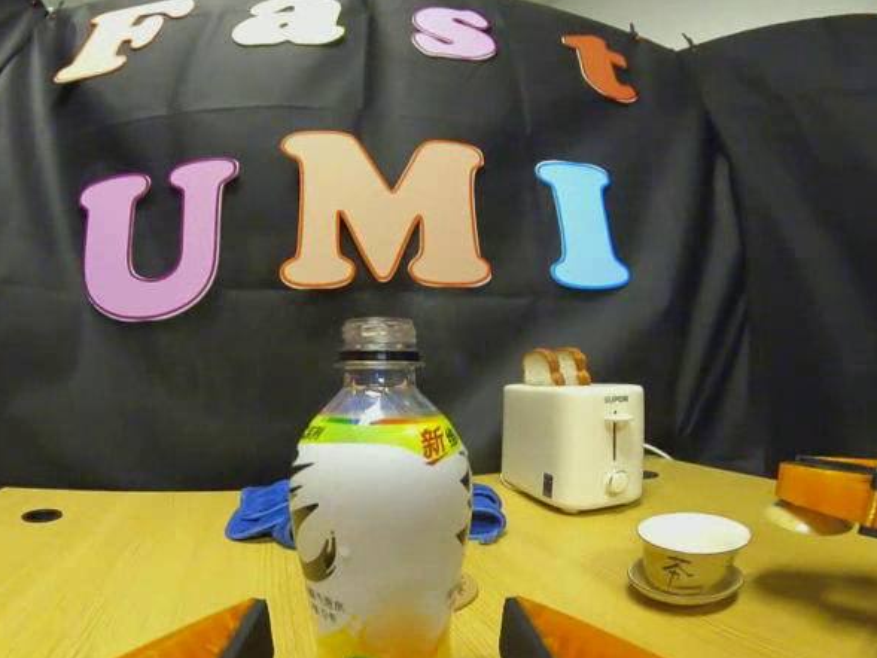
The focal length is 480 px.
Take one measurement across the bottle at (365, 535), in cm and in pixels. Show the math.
Actual span ≈ 5.6 cm
Edges: (294, 535), (466, 535)
Apparent span = 466 - 294 = 172 px
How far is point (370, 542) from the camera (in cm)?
13.6
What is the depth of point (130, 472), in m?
0.74
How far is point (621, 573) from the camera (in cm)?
35.2
